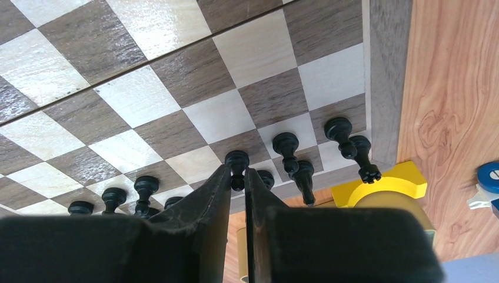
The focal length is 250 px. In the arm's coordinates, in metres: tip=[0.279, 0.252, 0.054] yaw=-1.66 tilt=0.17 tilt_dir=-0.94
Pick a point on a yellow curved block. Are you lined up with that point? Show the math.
Yellow curved block: pixel (402, 180)
Where the gripper would land: (235, 157)
Error right in the picture: about 0.144 m
Error up in the picture: about -0.061 m
Picture right, in the arm's axes = (cos(yaw), sin(yaw)) = (cos(-1.66), sin(-1.66)) = (-0.089, -0.996)
Picture up, in the arm's axes = (-sin(yaw), cos(yaw)) = (0.996, -0.089)
Move = error right * picture right + error up * picture up = 0.144 * (-0.089, -0.996) + (-0.061) * (0.996, -0.089) = (-0.074, -0.138) m
Goal = tip + move = (0.279, 0.252) + (-0.074, -0.138) = (0.205, 0.114) m
Length of the move = sqrt((-0.074)^2 + (-0.138)^2) = 0.157 m
Lined up (within 0.02 m)? 0.157 >= 0.02, so no
